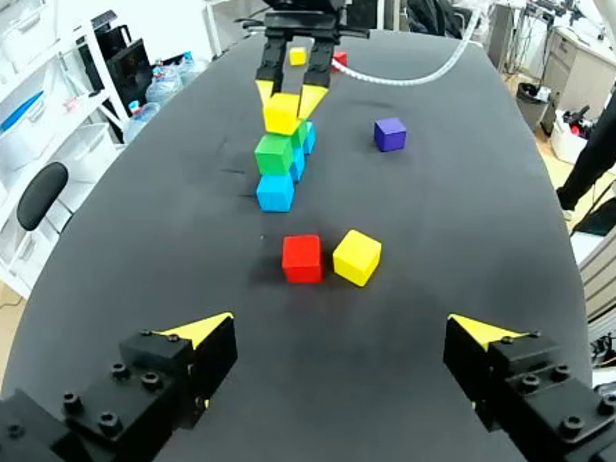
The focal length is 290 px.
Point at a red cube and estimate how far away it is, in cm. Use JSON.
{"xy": [303, 260], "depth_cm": 23.1}
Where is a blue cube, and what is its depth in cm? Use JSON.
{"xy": [275, 192], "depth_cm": 28.1}
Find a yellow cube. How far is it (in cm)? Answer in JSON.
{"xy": [355, 257], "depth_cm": 22.9}
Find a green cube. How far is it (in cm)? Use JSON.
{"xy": [275, 147], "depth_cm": 27.7}
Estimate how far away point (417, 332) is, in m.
0.216
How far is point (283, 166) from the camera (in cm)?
28.3
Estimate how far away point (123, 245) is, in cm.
27.7
